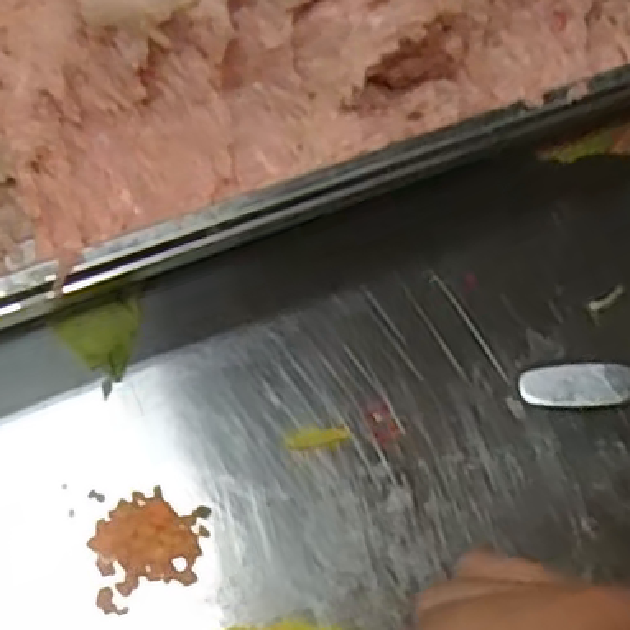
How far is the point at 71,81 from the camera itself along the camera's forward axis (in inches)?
16.41

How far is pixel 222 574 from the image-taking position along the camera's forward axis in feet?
1.238

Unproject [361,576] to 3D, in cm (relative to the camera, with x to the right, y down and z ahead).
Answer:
(1.8, 10.5, 38.4)

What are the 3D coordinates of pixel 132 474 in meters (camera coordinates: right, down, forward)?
(-0.077, 0.066, 0.392)

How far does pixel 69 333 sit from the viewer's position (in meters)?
0.407

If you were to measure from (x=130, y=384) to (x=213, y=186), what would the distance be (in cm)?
9.4

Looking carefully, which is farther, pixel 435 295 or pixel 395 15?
pixel 435 295

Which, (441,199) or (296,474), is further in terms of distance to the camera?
(441,199)

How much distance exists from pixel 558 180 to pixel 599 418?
0.391 feet

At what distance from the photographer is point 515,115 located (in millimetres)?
401

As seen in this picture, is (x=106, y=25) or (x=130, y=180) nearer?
(x=106, y=25)

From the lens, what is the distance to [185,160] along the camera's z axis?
1.392 feet

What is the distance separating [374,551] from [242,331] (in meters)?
0.111

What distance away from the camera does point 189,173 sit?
0.423m

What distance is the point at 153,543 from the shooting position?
368 millimetres

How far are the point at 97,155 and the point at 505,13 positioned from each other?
7.95 inches

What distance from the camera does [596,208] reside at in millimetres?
468

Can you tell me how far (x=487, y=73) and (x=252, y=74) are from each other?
4.76 inches

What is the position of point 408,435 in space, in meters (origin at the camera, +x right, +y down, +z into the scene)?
(0.039, 0.051, 0.411)

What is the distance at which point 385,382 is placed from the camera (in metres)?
0.419

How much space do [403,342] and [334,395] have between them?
4.1 cm
